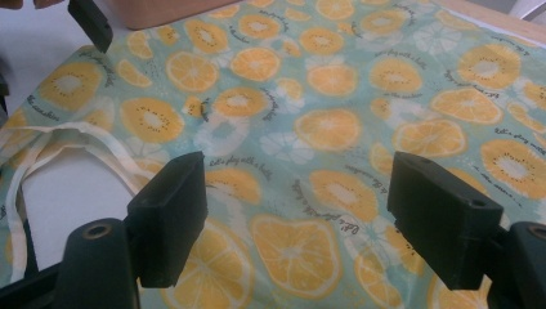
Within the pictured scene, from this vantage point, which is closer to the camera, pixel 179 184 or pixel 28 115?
pixel 179 184

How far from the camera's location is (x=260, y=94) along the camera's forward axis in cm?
25.2

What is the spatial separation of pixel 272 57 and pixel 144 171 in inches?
6.84

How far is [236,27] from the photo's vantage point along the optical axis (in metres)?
0.31

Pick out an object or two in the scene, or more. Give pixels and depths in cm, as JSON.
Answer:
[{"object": "handle", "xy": [79, 137], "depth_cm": 20.3}]

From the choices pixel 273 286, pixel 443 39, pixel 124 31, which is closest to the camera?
pixel 273 286

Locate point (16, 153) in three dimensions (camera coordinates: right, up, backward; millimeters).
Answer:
(-189, 1, -206)

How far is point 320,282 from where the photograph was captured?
0.13 metres

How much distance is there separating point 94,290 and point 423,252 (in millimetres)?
84

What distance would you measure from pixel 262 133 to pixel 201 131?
0.05 meters

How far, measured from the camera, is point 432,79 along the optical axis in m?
0.25

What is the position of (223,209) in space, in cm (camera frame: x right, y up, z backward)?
(-2.9, -3.2, -16.5)

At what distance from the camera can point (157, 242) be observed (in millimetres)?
68

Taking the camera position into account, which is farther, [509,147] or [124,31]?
[124,31]

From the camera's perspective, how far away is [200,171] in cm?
9.7

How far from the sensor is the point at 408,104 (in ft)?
0.77

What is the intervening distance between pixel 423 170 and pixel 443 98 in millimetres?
186

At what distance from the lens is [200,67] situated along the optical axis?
273 mm
